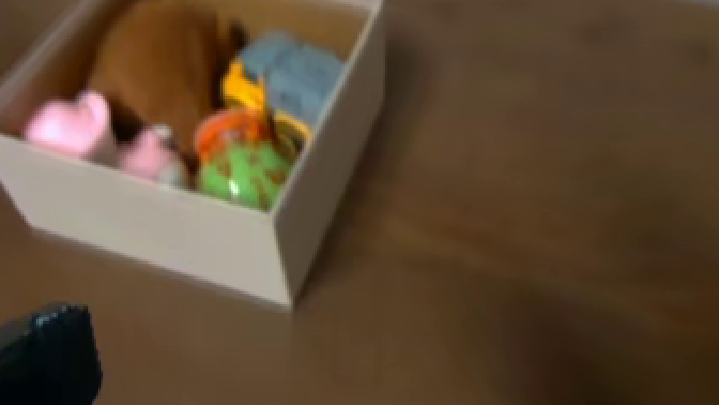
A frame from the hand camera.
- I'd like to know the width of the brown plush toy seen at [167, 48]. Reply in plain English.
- I'd put it at 0.076 m.
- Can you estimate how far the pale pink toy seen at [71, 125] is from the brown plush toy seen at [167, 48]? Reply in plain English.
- Estimated: 0.080 m.
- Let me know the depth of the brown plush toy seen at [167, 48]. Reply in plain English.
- Maybe 0.458 m.
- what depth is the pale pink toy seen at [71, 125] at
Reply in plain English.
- Roughly 0.411 m.
